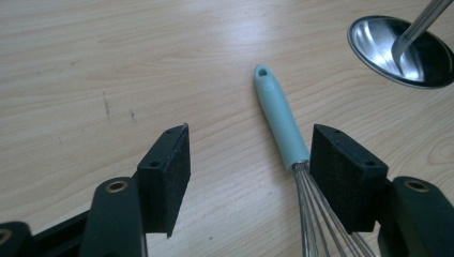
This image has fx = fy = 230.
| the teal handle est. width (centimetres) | 2.2 |
